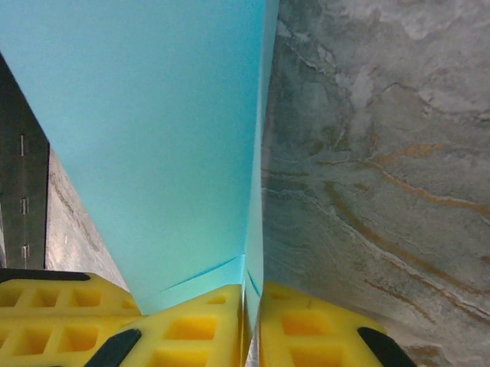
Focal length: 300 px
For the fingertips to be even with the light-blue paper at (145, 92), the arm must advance 2.5 cm.
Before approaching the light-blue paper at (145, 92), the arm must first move 3.2 cm to the left and 5.8 cm up.
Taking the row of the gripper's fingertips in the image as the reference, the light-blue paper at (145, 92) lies above it.
